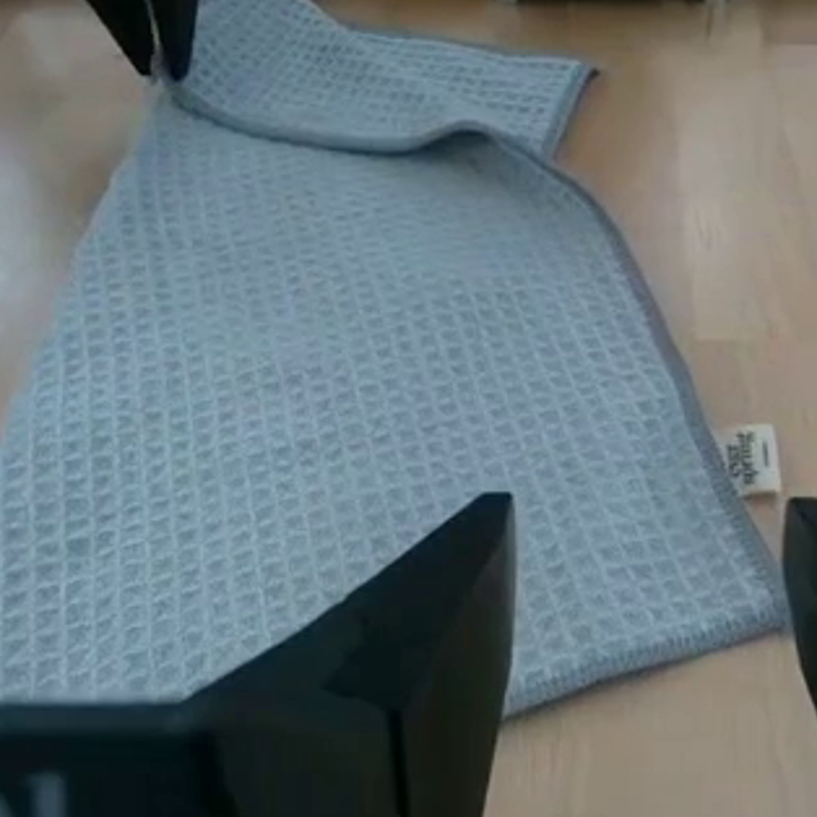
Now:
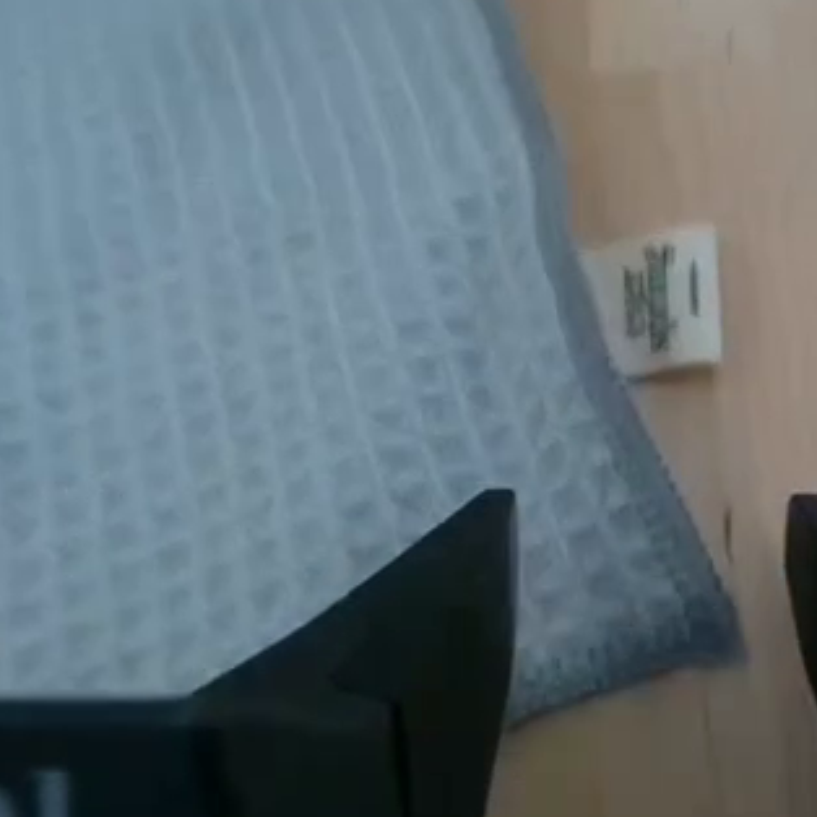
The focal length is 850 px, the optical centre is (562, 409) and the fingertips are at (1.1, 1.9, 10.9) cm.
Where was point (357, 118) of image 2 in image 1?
[579, 353]
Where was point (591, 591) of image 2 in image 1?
[727, 595]
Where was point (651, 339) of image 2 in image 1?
[744, 478]
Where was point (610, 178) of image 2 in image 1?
[716, 395]
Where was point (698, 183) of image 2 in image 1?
[762, 402]
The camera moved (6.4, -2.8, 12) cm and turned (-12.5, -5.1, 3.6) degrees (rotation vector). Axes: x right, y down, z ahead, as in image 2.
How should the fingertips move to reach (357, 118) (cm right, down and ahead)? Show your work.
Match in image 1: (579, 353)
Lens distortion: small
With the camera's turn undone = (579, 353) rotated by (12.5, 5.1, -3.6) degrees = (648, 157)
Shift in x = 648 − 357 = 291 px
Pixels from centre = 648 − 562 = 86 px
Depth = (focal length × move right − pixels from centre × move ahead) / shift = (850 × 6.4 − 86 × 12) / 291 = (5440 − 1032) / 291 = 4408 / 291 = 15.1 cm
Right of the camera = (x − centre x) × depth / focal length = (357 − 562) × 15.1 / 850 = -3.6 cm
Down from the camera = (y − centre y) × depth / focal length = (118 − 409) × 15.1 / 850 = -5.2 cm
From the fingertips = (right, down, depth) − fingertips = (-3.6, -5.2, 15.1) − (1.1, 1.9, 10.9) = (-4.7, -7.1, 4.2) cm
Is that point where the fingertips would close? no
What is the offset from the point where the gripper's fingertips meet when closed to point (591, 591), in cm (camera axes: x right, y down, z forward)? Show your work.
Match in image 1: (727, 595)
Lens distortion: small
With the camera's turn undone = (727, 595) rotated by (12.5, 5.1, -3.6) degrees = (808, 396)
Shift in x = 808 − 591 = 217 px
Pixels from centre = 808 − 562 = 246 px
Depth = (focal length × move right − pixels from centre × move ahead) / shift = (850 × 6.4 − 246 × 12) / 217 = (5440 − 2952) / 217 = 2488 / 217 = 11.5 cm
Right of the camera = (x − centre x) × depth / focal length = (591 − 562) × 11.5 / 850 = 0.4 cm
Down from the camera = (y − centre y) × depth / focal length = (591 − 409) × 11.5 / 850 = 2.5 cm
From the fingertips = (right, down, depth) − fingertips = (0.4, 2.5, 11.5) − (1.1, 1.9, 10.9) = (-0.7, 0.6, 0.6) cm
Is that point where the fingertips would close? yes
